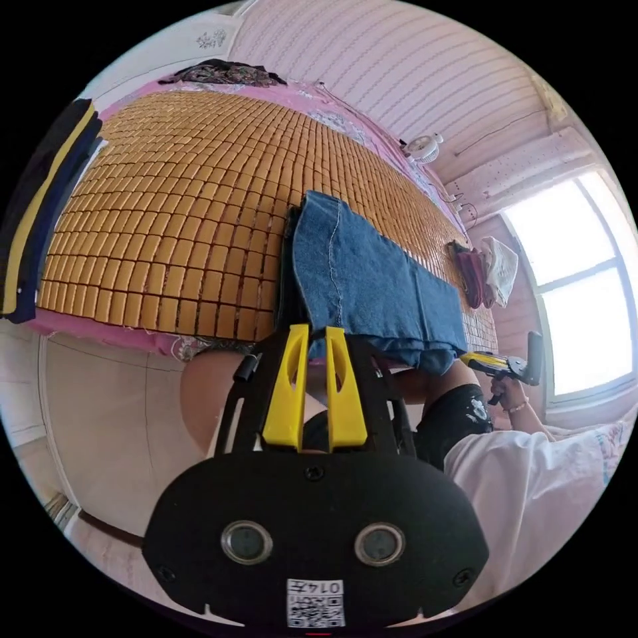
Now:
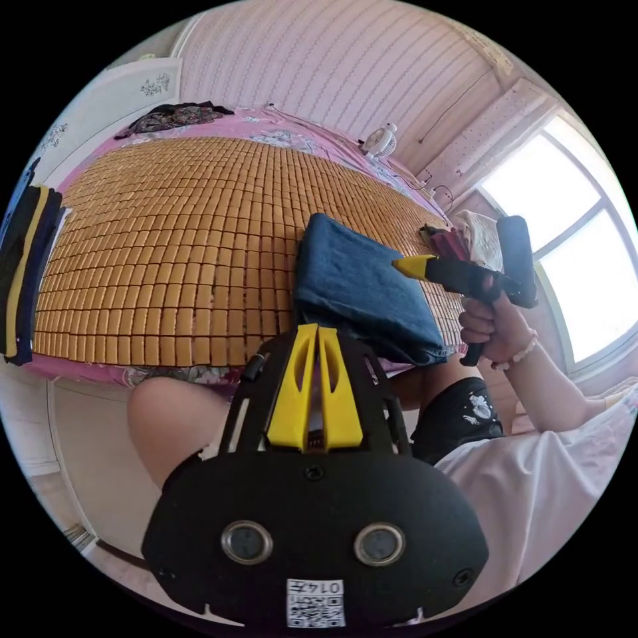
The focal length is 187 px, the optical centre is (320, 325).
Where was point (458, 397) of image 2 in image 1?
[461, 399]
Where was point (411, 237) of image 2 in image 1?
[440, 249]
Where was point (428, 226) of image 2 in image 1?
[456, 242]
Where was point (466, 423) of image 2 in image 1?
[468, 420]
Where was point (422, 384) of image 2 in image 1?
[426, 384]
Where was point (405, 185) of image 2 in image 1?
[437, 196]
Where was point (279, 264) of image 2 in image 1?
hidden
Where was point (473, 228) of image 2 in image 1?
[495, 256]
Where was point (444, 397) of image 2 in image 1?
[447, 398]
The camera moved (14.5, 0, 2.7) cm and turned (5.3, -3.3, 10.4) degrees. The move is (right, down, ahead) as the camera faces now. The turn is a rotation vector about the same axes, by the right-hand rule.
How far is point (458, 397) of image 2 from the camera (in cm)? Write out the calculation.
In image 1: (461, 399)
Lens distortion: too large to triangulate
Depth by eye ≈ 40.0 cm
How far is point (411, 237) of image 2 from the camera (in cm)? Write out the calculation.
In image 1: (440, 249)
Lens distortion: too large to triangulate
Depth by eye ≈ 73.4 cm
